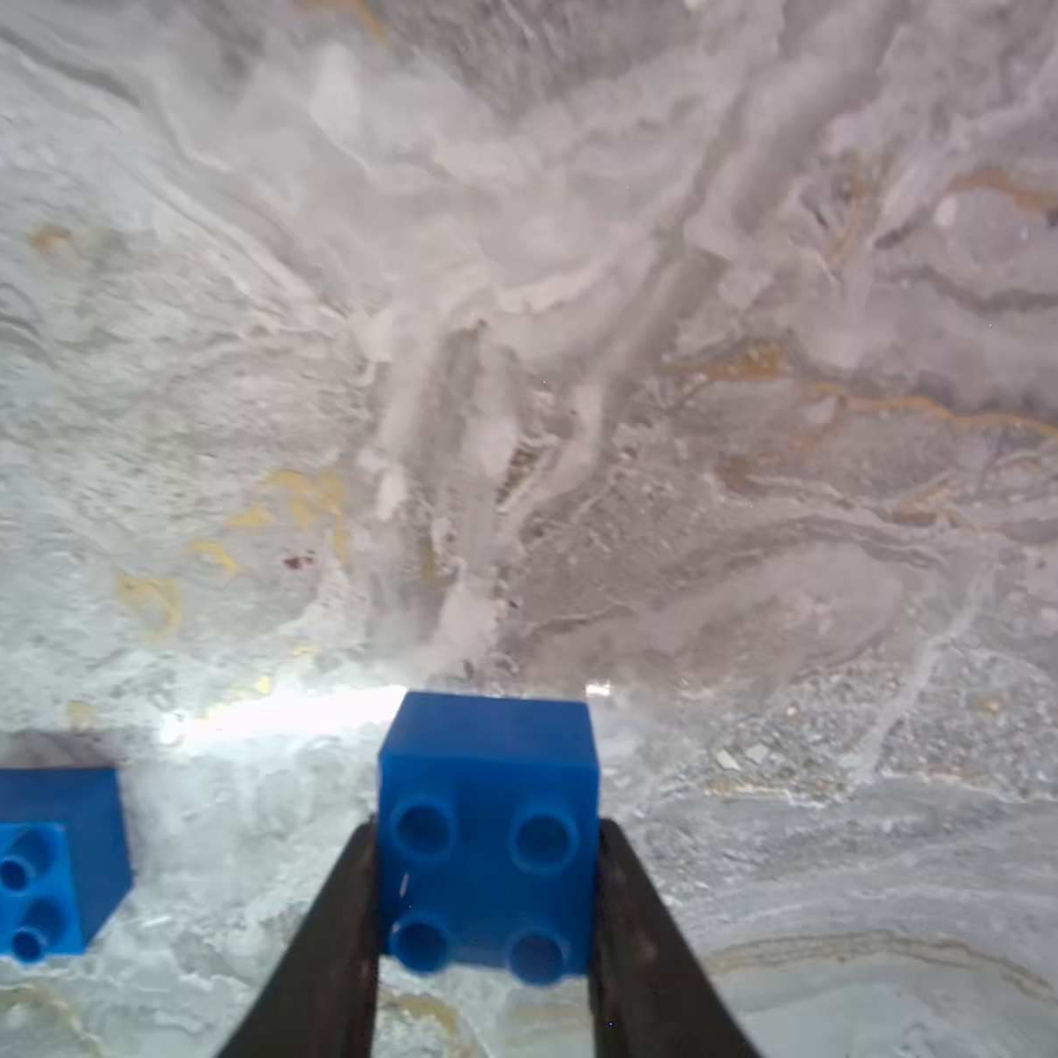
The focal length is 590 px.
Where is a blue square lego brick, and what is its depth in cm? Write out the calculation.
Position in the image: (486, 765)
Opposite edges: (378, 832), (597, 845)
Size in pixels = sqrt((597 - 378)^2 + (845 - 832)^2) = 219 px
Real size: about 3.1 cm
Distance from the camera = focal length * real size / size in pixels = 590 * 3.1 / 219 = 8.4 cm
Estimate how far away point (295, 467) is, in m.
0.13
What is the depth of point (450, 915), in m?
0.09
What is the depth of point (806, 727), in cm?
14.0
